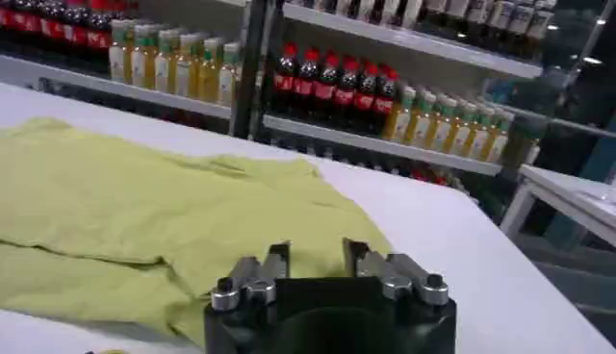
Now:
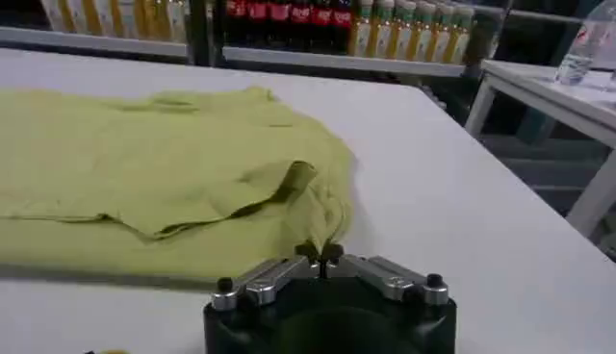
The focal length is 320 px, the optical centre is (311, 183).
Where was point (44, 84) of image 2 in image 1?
[91, 139]
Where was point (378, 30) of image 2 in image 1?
[417, 120]
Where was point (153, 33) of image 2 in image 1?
[202, 94]
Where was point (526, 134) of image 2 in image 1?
[556, 238]
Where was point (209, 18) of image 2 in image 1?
[257, 88]
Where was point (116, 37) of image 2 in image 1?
[168, 94]
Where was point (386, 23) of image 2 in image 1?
[425, 115]
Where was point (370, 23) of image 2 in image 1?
[409, 113]
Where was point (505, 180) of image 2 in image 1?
[588, 337]
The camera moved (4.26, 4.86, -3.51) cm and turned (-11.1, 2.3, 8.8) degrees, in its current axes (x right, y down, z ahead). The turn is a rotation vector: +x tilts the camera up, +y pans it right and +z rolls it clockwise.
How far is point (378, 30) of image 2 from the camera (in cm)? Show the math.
Match in image 1: (417, 120)
Lens distortion: small
With the camera's turn undone = (417, 120) rotated by (11.1, -2.3, -8.8) degrees = (393, 38)
Disparity in x = 393 − 378 = 15 px
Pixels from centre = 393 − 311 = 82 px
Depth = (focal length × move right − pixels from centre × move ahead) ÷ disparity = (320 × 4.26 − 82 × (-3.51)) ÷ 15 = (1363.2 − (-287.82)) ÷ 15 = 1651.02 ÷ 15 = 110.1 cm
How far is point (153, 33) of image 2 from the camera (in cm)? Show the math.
Match in image 1: (202, 94)
Lens distortion: small
With the camera's turn undone = (202, 94) rotated by (11.1, -2.3, -8.8) degrees = (160, 42)
Disparity in y = 42 − 33 = 9 px, too small to triangulate
Depth ≈ 103.3 cm
